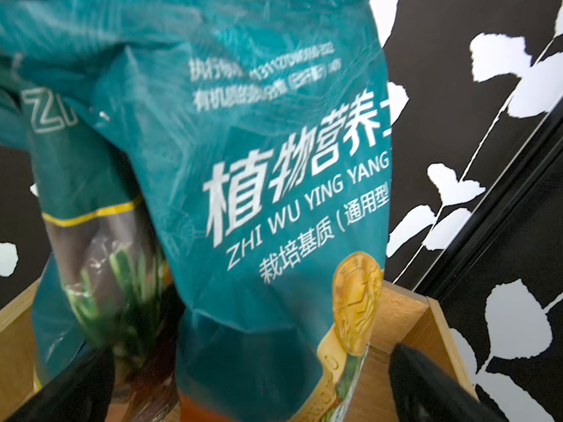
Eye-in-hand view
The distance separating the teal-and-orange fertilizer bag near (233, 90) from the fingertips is 8.0 centimeters.
